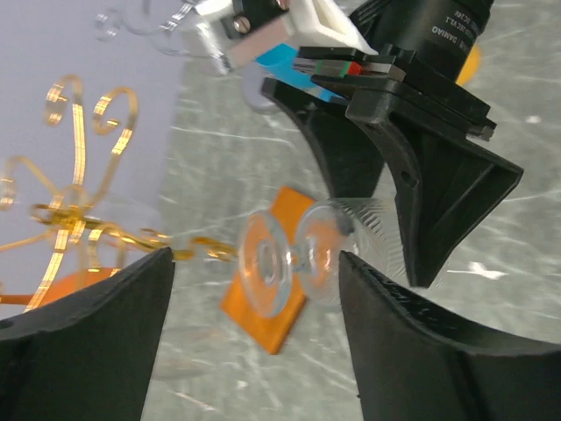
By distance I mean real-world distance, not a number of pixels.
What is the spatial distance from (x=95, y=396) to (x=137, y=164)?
2.315 feet

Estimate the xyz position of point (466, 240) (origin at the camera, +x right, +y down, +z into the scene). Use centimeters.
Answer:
(21.0, 3.4, 43.1)

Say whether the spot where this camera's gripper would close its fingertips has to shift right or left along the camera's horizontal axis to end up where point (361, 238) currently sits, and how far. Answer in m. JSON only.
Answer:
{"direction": "right", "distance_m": 0.053}

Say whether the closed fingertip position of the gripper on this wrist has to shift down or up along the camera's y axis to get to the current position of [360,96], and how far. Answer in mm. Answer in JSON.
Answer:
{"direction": "up", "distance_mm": 64}

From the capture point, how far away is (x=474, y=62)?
1.560 feet

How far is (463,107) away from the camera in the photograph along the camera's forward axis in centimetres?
18.4

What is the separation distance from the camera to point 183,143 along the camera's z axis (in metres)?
0.761

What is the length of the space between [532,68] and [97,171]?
0.661 metres

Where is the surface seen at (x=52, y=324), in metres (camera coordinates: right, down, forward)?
(-0.046, 0.023, 0.074)

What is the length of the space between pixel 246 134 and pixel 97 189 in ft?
0.927

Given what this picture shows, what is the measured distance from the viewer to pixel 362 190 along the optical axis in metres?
0.263

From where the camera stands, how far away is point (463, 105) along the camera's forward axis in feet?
0.601

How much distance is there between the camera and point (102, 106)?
672 millimetres

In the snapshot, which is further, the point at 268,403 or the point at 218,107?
the point at 218,107

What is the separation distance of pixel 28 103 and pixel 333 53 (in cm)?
58.3

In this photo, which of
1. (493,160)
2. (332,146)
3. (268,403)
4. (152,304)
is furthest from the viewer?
(268,403)

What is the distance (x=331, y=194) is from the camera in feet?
0.844

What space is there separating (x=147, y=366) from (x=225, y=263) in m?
0.507

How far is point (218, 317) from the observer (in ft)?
1.974

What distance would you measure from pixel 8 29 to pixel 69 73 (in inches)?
3.89

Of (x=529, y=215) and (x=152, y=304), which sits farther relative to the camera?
(x=529, y=215)

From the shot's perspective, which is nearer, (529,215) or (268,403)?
(529,215)

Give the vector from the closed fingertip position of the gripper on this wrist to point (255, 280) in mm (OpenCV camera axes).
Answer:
(-4, 20, 60)

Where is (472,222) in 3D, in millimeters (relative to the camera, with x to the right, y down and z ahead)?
(101, 6, 200)

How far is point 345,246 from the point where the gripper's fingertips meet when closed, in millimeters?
70

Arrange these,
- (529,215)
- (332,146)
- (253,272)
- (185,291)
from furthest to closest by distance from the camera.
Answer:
(185,291) > (529,215) > (332,146) > (253,272)

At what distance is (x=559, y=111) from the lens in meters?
0.412
